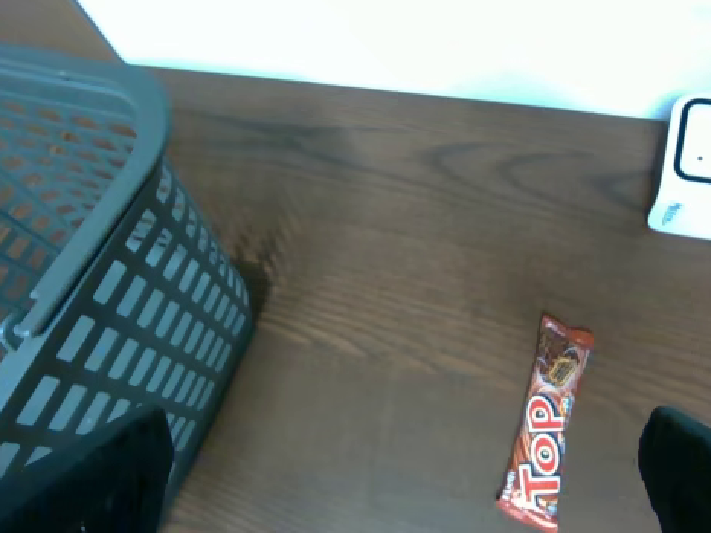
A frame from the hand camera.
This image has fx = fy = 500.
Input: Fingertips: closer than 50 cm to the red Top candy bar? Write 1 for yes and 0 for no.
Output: 1
